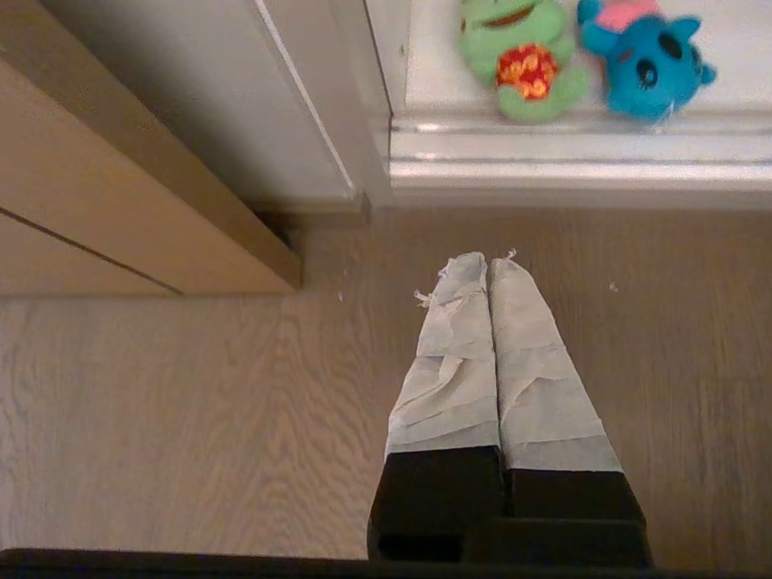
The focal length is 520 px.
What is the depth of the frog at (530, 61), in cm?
62.1
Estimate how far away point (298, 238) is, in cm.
71.8
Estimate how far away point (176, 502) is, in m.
0.651
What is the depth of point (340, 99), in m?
0.474
